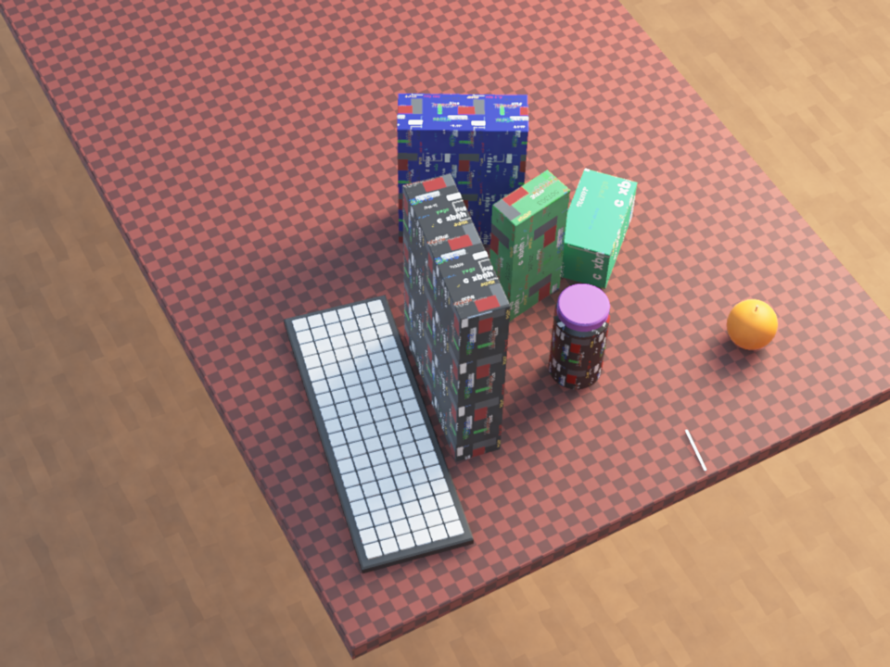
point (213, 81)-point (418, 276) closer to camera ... Point (418, 276)
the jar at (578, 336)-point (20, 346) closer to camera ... The jar at (578, 336)
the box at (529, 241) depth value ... 6 feet
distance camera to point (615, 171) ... 7 feet
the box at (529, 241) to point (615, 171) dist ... 1 foot
